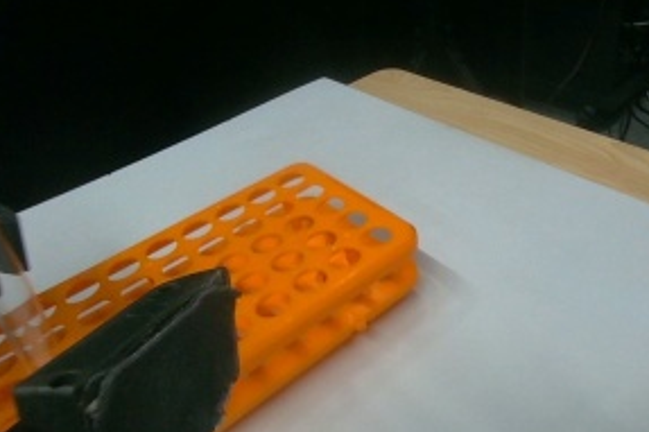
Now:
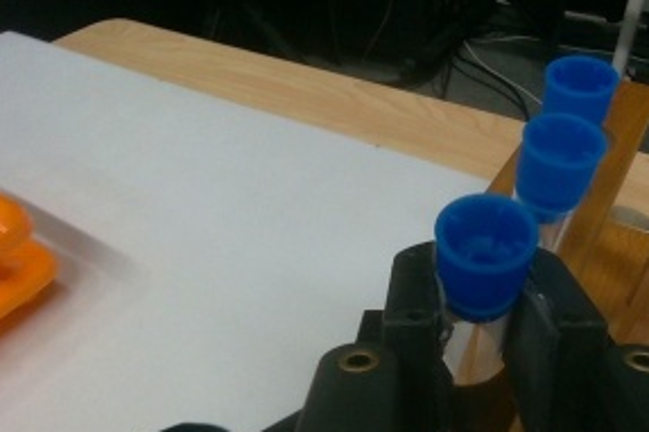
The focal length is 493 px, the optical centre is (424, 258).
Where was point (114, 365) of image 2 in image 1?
[465, 359]
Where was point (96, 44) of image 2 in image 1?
[382, 88]
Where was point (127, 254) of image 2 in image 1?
[456, 271]
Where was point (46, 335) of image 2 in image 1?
[408, 326]
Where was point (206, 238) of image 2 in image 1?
[519, 268]
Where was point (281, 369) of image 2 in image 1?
[605, 389]
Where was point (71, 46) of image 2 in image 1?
[366, 89]
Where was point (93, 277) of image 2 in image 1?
[433, 286]
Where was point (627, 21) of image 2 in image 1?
out of view
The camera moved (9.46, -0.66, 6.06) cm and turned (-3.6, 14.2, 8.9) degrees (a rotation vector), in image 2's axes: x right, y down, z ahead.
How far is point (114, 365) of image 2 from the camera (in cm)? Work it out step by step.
Match in image 1: (465, 359)
Lens distortion: small
Corrected for the turn = (465, 359) rotated by (3.6, -14.2, -8.9) degrees = (355, 330)
Shift in x = 355 − 114 = 241 px
Pixels from centre = 355 − 424 = -69 px
Depth = (focal length × move right − pixels from centre × move ahead) ÷ shift = (493 × 9.46 − (-69) × 6.06) ÷ 241 = (4663.78 − (-418.14)) ÷ 241 = 5081.92 ÷ 241 = 21.1 cm
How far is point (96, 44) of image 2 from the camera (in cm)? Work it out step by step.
Match in image 1: (382, 88)
Lens distortion: small
Corrected for the turn = (382, 88) rotated by (3.6, -14.2, -8.9) degrees = (220, 60)
Shift in x = 220 − 96 = 124 px
Pixels from centre = 220 − 424 = -204 px
Depth = (focal length × move right − pixels from centre × move ahead) ÷ shift = (493 × 9.46 − (-204) × 6.06) ÷ 124 = (4663.78 − (-1236.24)) ÷ 124 = 5900.02 ÷ 124 = 47.6 cm
